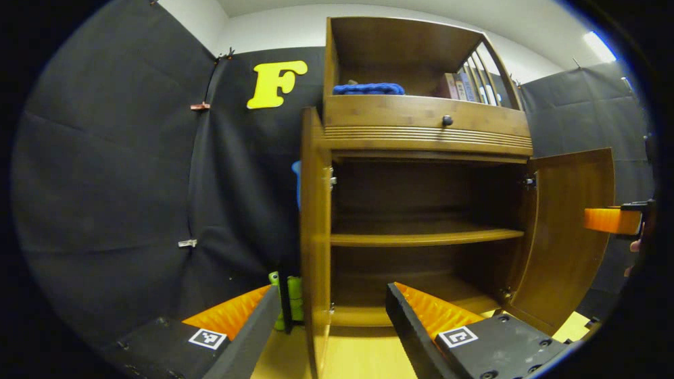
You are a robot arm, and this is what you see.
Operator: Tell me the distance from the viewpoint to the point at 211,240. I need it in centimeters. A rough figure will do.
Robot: 86
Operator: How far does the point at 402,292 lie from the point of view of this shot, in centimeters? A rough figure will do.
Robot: 13
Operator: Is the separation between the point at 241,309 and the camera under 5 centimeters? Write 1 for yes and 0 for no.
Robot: 0
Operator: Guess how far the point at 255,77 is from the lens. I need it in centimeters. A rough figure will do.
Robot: 89
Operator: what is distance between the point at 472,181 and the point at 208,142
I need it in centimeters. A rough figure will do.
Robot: 118
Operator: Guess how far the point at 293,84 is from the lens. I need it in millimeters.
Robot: 895
